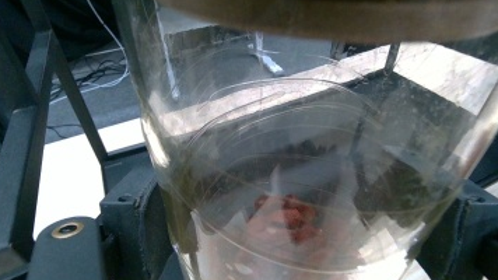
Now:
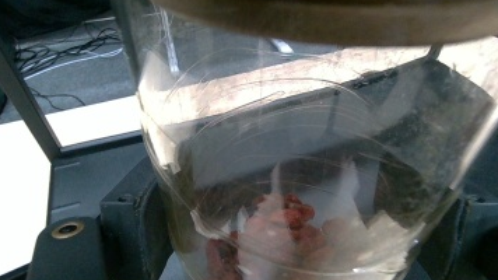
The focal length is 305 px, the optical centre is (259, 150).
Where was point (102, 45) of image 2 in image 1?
[102, 76]
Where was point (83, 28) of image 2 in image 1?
[83, 62]
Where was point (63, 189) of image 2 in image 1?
[113, 180]
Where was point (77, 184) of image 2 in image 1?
[122, 176]
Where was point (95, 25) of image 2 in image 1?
[95, 58]
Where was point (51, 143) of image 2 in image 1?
[101, 149]
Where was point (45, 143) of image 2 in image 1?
[97, 149]
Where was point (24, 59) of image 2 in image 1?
hidden
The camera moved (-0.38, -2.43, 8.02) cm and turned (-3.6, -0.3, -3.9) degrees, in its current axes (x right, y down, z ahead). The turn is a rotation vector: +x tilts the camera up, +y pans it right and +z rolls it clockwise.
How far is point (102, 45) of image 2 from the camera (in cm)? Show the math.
Same point in image 1: (102, 76)
Lens distortion: small
Without the rotation = (102, 76) rotated by (3.6, 0.3, 3.9) degrees = (107, 45)
Disparity in x = 107 − 102 = 5 px, too small to triangulate
Estimated depth ≈ 182.8 cm
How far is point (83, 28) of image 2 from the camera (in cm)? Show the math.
Same point in image 1: (83, 62)
Lens distortion: small
Without the rotation = (83, 62) rotated by (3.6, 0.3, 3.9) degrees = (88, 29)
Disparity in x = 88 − 83 = 5 px, too small to triangulate
Estimated depth ≈ 191.4 cm
